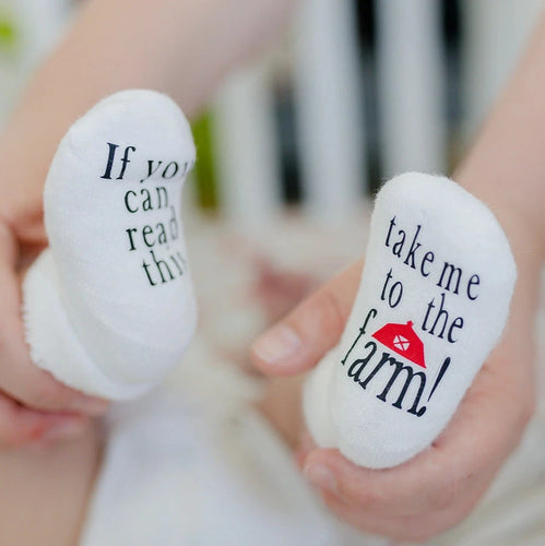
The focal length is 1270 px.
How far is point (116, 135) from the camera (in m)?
0.380
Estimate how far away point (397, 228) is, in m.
0.352
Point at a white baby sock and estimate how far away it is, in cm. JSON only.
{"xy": [115, 249], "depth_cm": 38.5}
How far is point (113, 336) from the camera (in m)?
0.394
